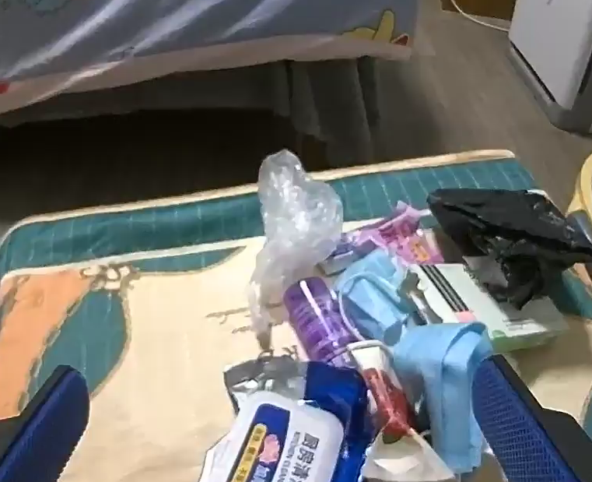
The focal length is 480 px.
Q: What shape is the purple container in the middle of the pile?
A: It is roughly cylindrical.
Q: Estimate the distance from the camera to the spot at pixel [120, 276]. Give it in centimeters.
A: 36.4
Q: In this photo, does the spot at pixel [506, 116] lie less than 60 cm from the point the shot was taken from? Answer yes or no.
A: no
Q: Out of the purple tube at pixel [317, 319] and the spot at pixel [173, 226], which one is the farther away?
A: spot at pixel [173, 226]
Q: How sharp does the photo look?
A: Somewhat soft and slightly blurry
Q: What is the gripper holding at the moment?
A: Nothing, its jaws are open
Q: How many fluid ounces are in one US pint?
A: 16 fluid ounces
